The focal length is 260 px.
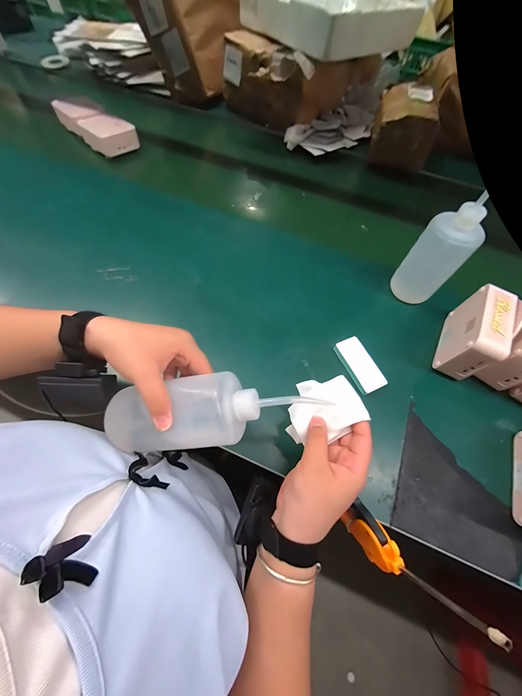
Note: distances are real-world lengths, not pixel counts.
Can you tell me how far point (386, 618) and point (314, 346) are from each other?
1.19 m

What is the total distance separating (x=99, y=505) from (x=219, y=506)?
0.18 metres

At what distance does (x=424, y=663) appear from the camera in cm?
85.1

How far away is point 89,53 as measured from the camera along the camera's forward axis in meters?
0.82

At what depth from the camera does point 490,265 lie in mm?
609

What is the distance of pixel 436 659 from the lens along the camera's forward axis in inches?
33.00

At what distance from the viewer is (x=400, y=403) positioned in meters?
0.41

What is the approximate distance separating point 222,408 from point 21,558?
17.0 centimetres

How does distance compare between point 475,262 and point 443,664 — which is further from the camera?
point 443,664

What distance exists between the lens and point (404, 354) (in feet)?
1.49

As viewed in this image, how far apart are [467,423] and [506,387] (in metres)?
0.08

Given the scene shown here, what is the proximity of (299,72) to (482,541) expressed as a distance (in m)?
0.97

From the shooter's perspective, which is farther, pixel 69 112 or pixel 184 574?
pixel 69 112

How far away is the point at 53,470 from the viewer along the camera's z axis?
0.22m

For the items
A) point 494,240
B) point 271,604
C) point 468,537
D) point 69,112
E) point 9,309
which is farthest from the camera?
point 69,112

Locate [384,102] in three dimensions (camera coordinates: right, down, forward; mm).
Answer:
(316, -630, 676)

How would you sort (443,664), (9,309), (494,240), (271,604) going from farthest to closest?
(443,664), (494,240), (9,309), (271,604)

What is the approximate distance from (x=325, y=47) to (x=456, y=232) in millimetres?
577

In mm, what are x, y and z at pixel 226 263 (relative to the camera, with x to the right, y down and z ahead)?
(-70, -172, 533)

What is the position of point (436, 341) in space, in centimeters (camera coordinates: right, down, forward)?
(30.5, -1.1, 45.9)

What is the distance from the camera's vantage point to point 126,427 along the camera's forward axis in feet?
0.98

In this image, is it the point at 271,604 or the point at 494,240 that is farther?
the point at 494,240

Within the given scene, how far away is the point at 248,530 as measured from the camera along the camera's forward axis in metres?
0.30
